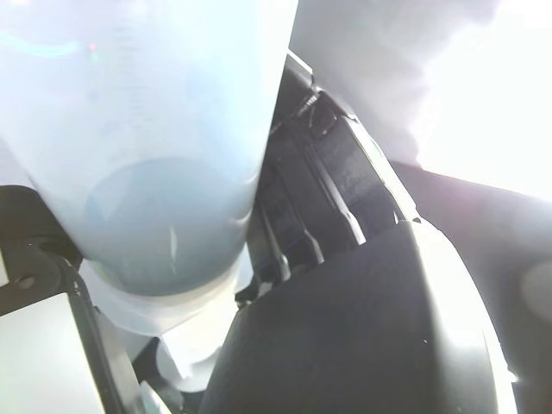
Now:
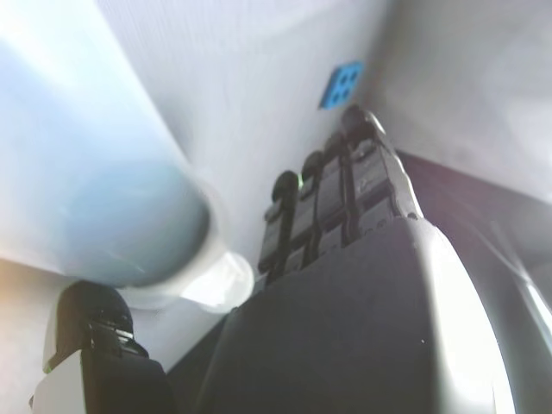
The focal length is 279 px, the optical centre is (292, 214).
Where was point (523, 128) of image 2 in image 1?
[381, 107]
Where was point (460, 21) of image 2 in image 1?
[307, 25]
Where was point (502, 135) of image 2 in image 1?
[368, 116]
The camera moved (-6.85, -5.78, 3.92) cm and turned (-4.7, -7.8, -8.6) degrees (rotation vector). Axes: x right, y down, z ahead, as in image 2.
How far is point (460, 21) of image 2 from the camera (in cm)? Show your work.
In image 1: (307, 25)
Lens distortion: small
With the camera's turn undone = (307, 25) rotated by (4.7, 7.8, 8.6) degrees = (380, -8)
Disparity in x = 380 - 460 = -80 px
Pixels from centre = 380 - 292 = 88 px
Depth = (focal length * move right - pixels from centre * move ahead) / disparity = (279 * (-6.85) - 88 * 3.92) / (-80) = (-1911.15 - 344.96) / (-80) = -2256.11 / (-80) = 28.2 cm
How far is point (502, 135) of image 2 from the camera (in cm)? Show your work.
In image 1: (368, 116)
Lens distortion: small
With the camera's turn undone = (368, 116) rotated by (4.7, 7.8, 8.6) degrees = (431, 100)
Disparity in x = 431 - 502 = -71 px
Pixels from centre = 431 - 292 = 139 px
Depth = (focal length * move right - pixels from centre * move ahead) / disparity = (279 * (-6.85) - 139 * 3.92) / (-71) = (-1911.15 - 544.88) / (-71) = -2456.03 / (-71) = 34.6 cm
